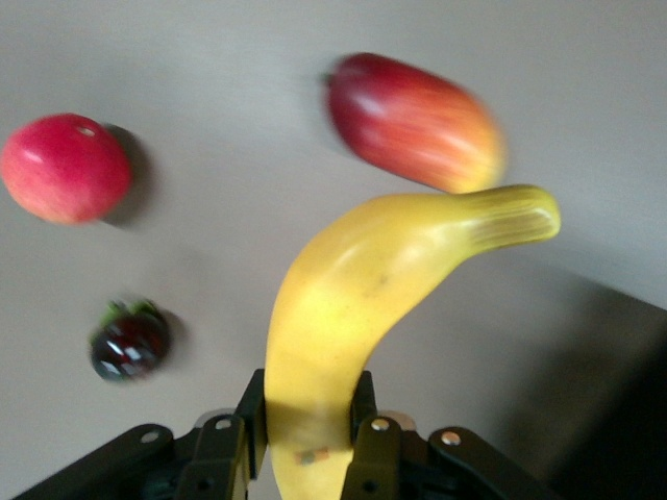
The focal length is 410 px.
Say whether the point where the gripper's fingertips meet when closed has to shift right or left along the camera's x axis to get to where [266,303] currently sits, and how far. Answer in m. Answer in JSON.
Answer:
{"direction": "left", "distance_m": 0.048}

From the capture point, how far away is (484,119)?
239 mm

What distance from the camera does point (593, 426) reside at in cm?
31.1

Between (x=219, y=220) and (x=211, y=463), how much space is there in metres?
0.25

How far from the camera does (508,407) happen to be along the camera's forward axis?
1.051 ft

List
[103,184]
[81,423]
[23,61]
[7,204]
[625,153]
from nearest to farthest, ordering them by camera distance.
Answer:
1. [625,153]
2. [103,184]
3. [23,61]
4. [7,204]
5. [81,423]

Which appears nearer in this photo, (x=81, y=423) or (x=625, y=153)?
(x=625, y=153)

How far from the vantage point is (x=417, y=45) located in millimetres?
272

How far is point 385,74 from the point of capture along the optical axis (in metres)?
0.23

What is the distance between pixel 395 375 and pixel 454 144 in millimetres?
190

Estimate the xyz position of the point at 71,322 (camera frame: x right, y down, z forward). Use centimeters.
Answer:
(-24.7, 6.3, 37.2)

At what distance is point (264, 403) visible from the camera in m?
0.14

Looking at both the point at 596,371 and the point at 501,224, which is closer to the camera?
the point at 501,224

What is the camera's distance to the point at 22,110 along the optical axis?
33.1 centimetres

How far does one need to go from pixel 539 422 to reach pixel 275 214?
266 millimetres

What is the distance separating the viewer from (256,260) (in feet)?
1.07

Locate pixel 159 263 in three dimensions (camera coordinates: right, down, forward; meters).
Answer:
(-0.150, 0.007, 0.342)

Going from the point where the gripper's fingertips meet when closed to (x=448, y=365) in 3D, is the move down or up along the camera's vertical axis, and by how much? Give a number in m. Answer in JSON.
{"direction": "down", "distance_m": 0.026}

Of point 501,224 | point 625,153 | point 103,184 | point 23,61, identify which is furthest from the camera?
point 23,61

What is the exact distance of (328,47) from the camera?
281 mm

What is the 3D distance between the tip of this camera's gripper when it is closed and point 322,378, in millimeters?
44

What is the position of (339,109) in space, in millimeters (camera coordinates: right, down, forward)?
(1, -88, 246)

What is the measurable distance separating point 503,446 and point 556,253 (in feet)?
0.54

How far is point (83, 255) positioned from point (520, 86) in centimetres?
37.3

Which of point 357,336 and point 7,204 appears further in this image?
point 7,204

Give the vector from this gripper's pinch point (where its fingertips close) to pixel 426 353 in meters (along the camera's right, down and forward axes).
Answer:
(0.082, 0.017, 0.157)

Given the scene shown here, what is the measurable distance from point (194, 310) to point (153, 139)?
0.14 meters
